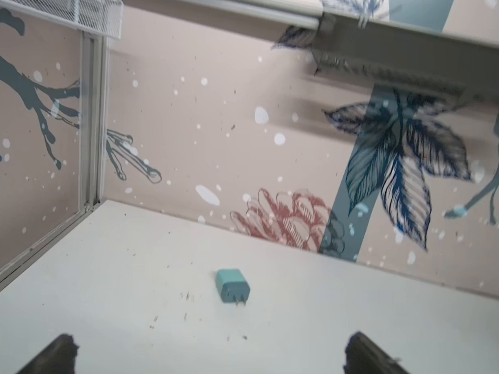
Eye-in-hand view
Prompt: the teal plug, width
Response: around 2.0 in

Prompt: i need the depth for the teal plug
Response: around 16.2 in

